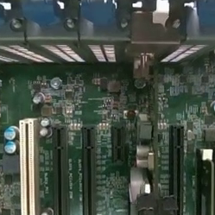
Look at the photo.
Depth of pixel (40,180) from the viewer? Answer in a sentence. Relative to the camera, pixel (40,180) sits at a depth of 24.2 centimetres.
Distance from camera: which is greater, pixel (188,45) or the motherboard near (102,153)? Answer in a sentence. Comparing the motherboard near (102,153) and pixel (188,45), the more distant object is the motherboard near (102,153).
What's the z-distance of pixel (27,76) from the camera? Answer in a sentence. Judging by eye, pixel (27,76) is 24.2 centimetres from the camera.
What's the range from the camera to pixel (197,174)? Answer in a sentence. The depth of pixel (197,174) is 23.8 centimetres.
does pixel (161,90) sit further than 10 centimetres away from the lens yep
What's the spatial distance between pixel (162,81) and the motherboard near (102,153)? Answer in a sentence. The 3D distance between pixel (162,81) and the motherboard near (102,153) comes to 6.6 centimetres.
Pixel (162,81) is how far from the camera? Answer in a sentence. The camera sees pixel (162,81) at a depth of 23.9 centimetres.
